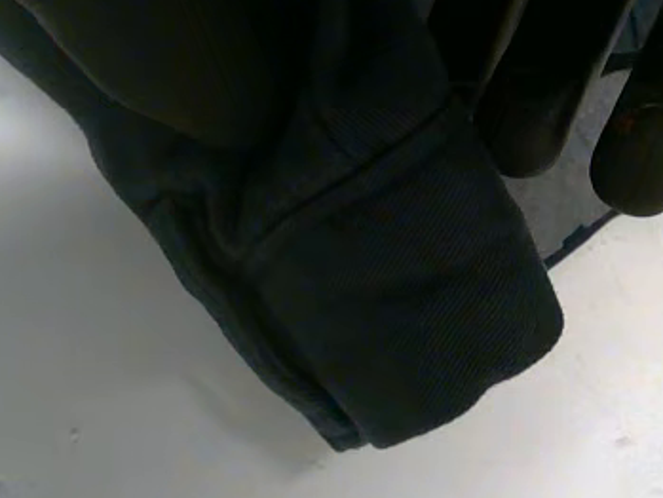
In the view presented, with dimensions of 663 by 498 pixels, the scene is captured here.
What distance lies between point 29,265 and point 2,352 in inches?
0.71

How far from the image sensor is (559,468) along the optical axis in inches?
7.90

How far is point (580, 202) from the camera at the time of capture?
229mm

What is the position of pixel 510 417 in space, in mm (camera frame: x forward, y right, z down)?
(198, 48, 44)

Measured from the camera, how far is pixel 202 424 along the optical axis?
0.545ft

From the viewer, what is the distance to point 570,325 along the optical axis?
216 millimetres

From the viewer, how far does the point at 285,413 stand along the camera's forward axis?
0.572 feet

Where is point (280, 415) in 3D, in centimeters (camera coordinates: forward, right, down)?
(17.3, -1.1, 3.7)

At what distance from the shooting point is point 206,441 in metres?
0.166

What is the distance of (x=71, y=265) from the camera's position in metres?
0.164

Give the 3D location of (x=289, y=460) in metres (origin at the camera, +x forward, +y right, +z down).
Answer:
(0.172, -0.009, 0.047)

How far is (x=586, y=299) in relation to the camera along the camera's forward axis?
0.726 feet

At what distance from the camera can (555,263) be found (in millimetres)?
220
